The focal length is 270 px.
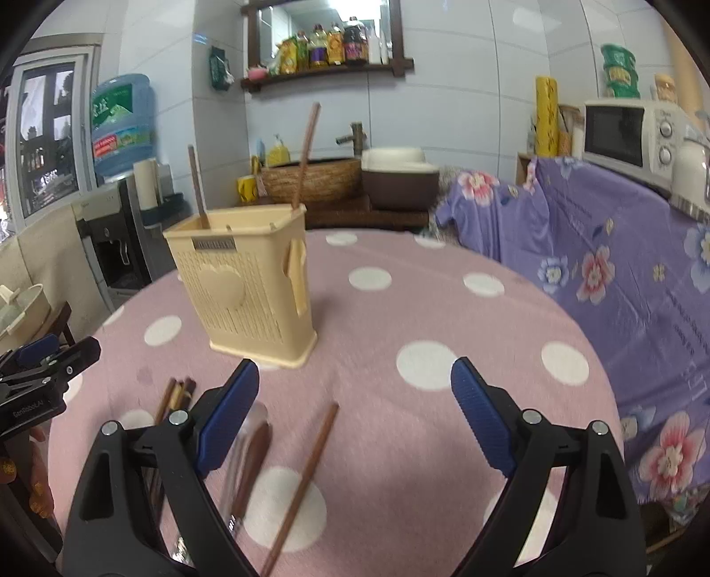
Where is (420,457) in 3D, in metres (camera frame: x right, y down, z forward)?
(0.054, 0.138, 0.185)

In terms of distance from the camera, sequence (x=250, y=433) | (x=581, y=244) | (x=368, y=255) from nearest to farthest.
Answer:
(x=250, y=433) < (x=368, y=255) < (x=581, y=244)

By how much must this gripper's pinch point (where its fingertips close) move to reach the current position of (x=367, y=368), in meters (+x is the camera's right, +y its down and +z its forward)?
(0.012, 0.049, 0.149)

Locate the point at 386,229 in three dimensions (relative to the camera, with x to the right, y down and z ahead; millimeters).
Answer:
(99, -178, 834)

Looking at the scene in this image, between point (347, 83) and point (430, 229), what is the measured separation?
0.789 metres

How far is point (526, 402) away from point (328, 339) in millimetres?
234

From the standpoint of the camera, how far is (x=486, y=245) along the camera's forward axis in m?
0.710

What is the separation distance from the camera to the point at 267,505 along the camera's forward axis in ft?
0.492

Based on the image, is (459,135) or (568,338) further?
(459,135)

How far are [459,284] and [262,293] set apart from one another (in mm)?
307

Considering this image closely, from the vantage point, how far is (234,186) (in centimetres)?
107.9

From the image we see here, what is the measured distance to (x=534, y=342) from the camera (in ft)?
0.928

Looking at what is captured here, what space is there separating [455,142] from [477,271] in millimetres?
890

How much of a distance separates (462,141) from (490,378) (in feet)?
3.725

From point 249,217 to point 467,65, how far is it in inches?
48.40

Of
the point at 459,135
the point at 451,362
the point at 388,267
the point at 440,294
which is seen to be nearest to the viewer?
the point at 451,362

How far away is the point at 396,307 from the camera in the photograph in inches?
14.50

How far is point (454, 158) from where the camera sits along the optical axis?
1079 mm

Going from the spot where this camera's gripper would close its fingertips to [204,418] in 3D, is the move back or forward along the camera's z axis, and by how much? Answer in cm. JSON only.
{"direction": "back", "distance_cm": 6.2}

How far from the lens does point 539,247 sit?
0.744m

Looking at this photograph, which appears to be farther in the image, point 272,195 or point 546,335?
point 272,195

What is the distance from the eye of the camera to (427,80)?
90.7cm

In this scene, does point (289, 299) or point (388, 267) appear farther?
point (388, 267)

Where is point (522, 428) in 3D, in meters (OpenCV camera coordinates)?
(0.049, 0.042, 0.061)

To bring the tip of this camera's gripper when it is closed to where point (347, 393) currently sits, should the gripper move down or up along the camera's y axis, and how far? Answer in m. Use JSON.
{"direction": "down", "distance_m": 0.067}

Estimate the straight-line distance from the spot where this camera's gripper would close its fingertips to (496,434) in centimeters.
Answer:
7.7

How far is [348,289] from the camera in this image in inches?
16.49
